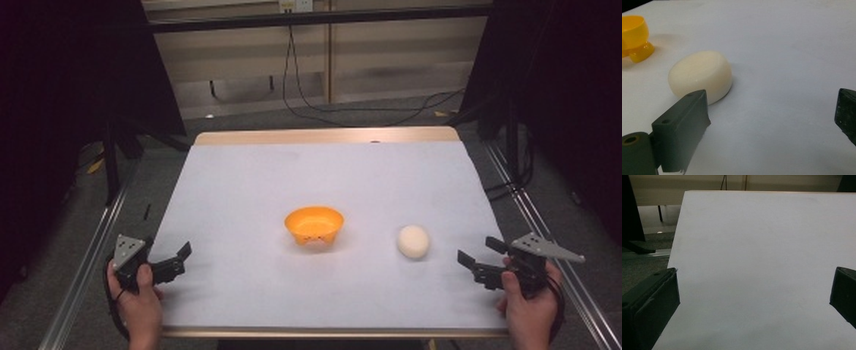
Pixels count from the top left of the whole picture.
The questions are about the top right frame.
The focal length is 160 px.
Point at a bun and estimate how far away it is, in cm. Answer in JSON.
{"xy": [701, 76], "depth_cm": 15.7}
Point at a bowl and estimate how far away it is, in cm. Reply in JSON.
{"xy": [626, 36], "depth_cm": 24.4}
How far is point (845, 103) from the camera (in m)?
0.088
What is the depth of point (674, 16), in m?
0.424
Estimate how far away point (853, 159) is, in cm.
11.5
